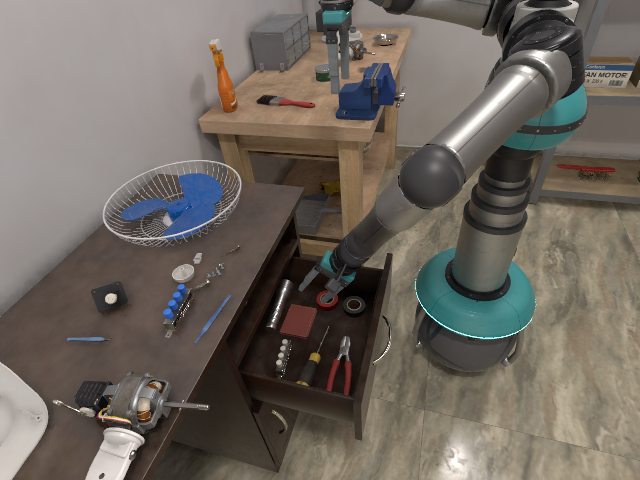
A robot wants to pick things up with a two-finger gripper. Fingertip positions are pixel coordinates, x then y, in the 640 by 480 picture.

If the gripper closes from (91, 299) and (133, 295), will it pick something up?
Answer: Yes

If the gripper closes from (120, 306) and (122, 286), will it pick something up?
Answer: Yes

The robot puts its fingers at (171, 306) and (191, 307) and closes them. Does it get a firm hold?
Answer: Yes

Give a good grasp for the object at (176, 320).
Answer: [[156, 325], [195, 304]]

